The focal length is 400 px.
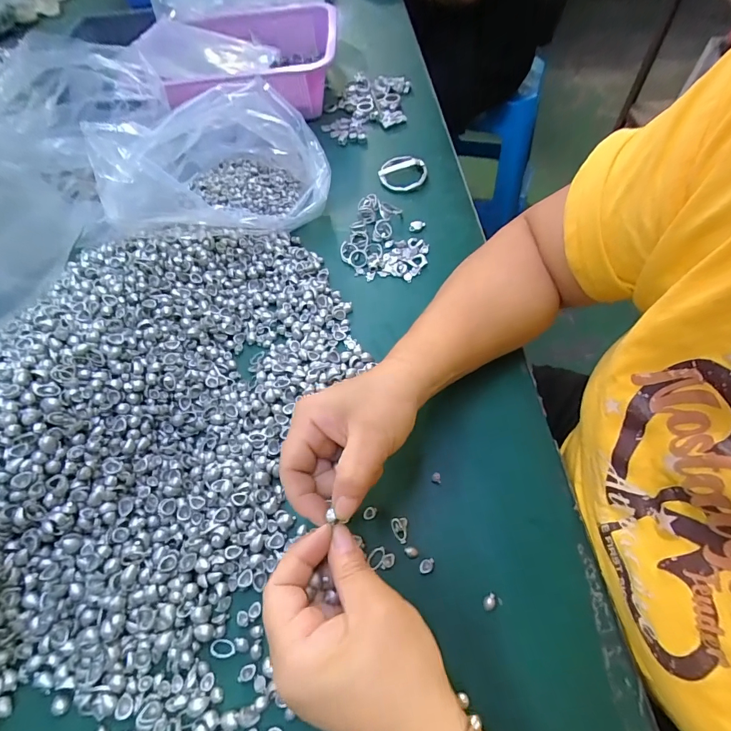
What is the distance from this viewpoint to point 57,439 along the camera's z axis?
0.967 ft

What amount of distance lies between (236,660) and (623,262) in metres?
0.357

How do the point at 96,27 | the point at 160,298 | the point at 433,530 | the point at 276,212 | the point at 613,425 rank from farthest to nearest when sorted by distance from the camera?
the point at 96,27 > the point at 276,212 > the point at 160,298 > the point at 433,530 > the point at 613,425

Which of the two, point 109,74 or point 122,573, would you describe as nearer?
point 122,573

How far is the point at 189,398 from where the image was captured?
34.5 centimetres

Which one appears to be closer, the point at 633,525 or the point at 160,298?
the point at 633,525

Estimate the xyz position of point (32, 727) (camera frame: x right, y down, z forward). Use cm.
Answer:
(-20.6, 22.4, 24.5)

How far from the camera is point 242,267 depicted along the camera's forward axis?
1.377 ft

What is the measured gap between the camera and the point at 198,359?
1.190ft

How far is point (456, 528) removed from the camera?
28.4cm

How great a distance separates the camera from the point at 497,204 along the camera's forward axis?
3.893ft

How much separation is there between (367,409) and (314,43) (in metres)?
0.651

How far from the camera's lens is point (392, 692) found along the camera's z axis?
0.171m

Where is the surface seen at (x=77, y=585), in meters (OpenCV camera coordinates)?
(-0.197, 0.151, 0.270)

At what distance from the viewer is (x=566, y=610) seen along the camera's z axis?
0.256 meters

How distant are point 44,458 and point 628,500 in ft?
1.283

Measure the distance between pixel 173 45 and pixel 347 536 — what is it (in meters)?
0.724

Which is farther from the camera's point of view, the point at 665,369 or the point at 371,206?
the point at 371,206

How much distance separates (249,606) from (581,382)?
0.407 m

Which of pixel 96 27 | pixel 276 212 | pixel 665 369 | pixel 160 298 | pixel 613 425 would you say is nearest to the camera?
pixel 665 369

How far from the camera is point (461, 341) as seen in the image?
28.6 cm

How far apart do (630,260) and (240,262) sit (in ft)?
1.141

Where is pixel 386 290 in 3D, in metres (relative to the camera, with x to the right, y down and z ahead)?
(0.022, -0.077, 0.409)
